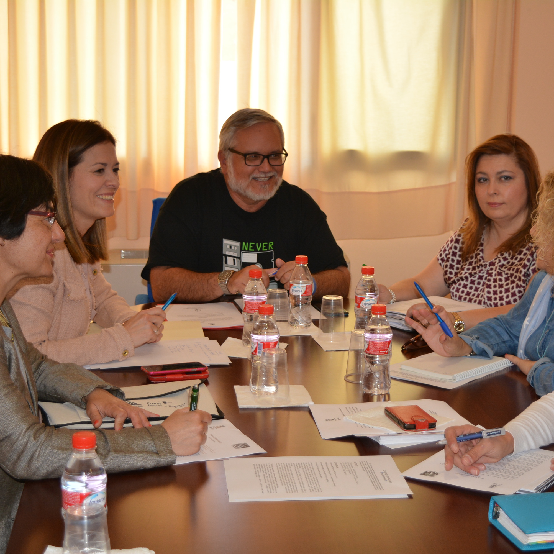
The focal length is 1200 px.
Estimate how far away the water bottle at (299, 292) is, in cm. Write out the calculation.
Endpoints: (300, 255), (300, 328)
Real span ~ 19.4 cm
Apparent span = 328 - 255 = 73 px
Depth = focal length * real span / apparent span = 1200 * 19.4 / 73 = 318.9 cm
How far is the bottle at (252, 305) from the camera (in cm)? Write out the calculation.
Endpoints: (251, 268), (249, 346)
Real span ~ 19.3 cm
Apparent span = sqrt((251 - 249)**2 + (346 - 268)**2) = 78 px
Depth = focal length * real span / apparent span = 1200 * 19.3 / 78 = 296.9 cm
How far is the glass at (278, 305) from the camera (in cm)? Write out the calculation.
Endpoints: (277, 288), (277, 321)
Real span ~ 8.7 cm
Apparent span = 321 - 288 = 33 px
Depth = focal length * real span / apparent span = 1200 * 8.7 / 33 = 316.4 cm
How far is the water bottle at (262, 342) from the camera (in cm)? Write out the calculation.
Endpoints: (265, 303), (263, 393)
Real span ~ 19.1 cm
Apparent span = sqrt((265 - 263)**2 + (393 - 303)**2) = 90 px
Depth = focal length * real span / apparent span = 1200 * 19.1 / 90 = 254.7 cm
